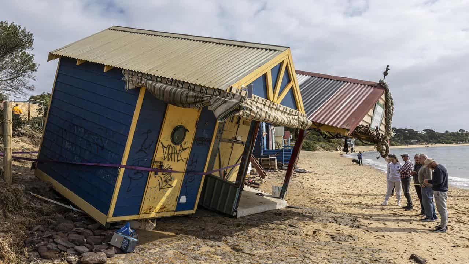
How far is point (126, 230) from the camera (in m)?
5.398
